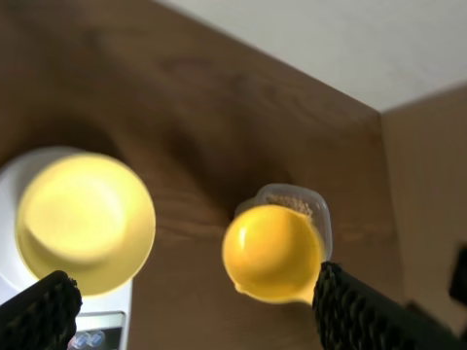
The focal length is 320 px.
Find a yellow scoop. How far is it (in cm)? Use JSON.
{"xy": [273, 252], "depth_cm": 22.4}
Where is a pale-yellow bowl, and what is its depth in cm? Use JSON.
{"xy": [85, 229], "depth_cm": 30.4}
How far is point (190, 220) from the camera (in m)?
0.429
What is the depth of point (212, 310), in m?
0.424
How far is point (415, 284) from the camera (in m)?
0.769
